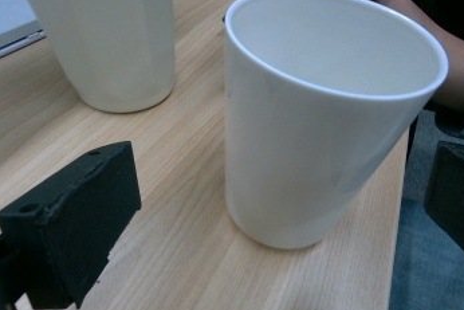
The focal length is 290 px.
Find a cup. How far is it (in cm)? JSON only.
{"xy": [337, 67], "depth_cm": 13.6}
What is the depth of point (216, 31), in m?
0.30
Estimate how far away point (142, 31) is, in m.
0.17
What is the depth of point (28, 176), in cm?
16.3
